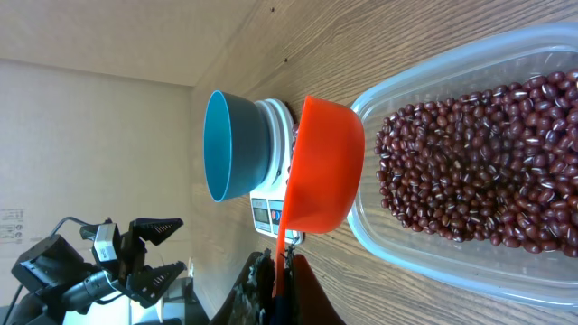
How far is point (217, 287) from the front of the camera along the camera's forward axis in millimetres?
836

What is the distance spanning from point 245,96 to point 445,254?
51.4 centimetres

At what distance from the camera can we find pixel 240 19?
637 millimetres

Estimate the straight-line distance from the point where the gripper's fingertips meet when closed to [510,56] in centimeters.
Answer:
14.0

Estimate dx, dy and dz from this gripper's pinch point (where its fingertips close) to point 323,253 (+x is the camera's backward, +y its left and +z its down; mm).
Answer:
(-276, -47, 82)

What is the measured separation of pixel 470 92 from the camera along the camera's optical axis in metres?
0.173

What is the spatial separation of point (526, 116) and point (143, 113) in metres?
1.147

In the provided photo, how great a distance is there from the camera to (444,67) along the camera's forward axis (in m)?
0.153

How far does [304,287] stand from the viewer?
6.9 cm

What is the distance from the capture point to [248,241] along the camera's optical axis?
0.603 metres

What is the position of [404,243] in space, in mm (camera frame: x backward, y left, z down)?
(-198, -80, 56)

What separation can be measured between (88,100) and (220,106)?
770 mm

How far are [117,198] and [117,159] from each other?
144 millimetres

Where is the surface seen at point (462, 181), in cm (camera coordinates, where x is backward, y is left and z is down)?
(-18.3, -11.1, 1.2)

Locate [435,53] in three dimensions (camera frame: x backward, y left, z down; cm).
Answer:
(-23.3, -11.9, -8.6)

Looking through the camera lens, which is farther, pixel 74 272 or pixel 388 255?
pixel 74 272

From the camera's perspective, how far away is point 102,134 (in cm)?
102.5

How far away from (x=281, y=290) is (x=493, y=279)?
0.369 feet

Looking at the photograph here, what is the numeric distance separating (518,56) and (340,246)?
0.846 feet

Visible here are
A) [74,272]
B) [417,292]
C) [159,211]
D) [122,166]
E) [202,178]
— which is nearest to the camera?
[417,292]

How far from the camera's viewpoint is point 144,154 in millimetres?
1103

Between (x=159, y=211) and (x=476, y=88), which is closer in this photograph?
(x=476, y=88)

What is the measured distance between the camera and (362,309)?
12.13 inches

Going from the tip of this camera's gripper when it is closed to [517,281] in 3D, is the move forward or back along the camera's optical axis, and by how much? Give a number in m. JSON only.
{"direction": "forward", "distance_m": 0.031}

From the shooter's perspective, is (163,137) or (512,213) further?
(163,137)

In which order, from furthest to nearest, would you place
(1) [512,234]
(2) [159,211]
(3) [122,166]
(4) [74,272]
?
(2) [159,211]
(3) [122,166]
(4) [74,272]
(1) [512,234]

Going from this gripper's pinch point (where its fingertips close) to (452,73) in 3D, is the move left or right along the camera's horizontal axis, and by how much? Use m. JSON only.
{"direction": "right", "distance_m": 0.089}
